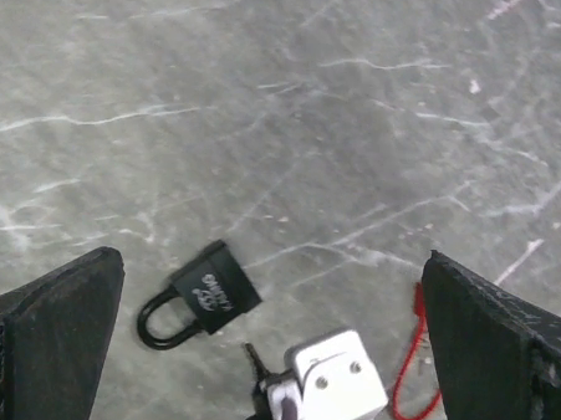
(1) By how much, and which way, is the black metal padlock @ (210, 285) off to the side of the gripper (m)?
Solution: left by 0.054 metres
(2) 0.2 metres forward along the gripper axis — would that still leave it short of the black metal padlock @ (210, 285)? Write 1 for yes and 0 for no.
Solution: 0
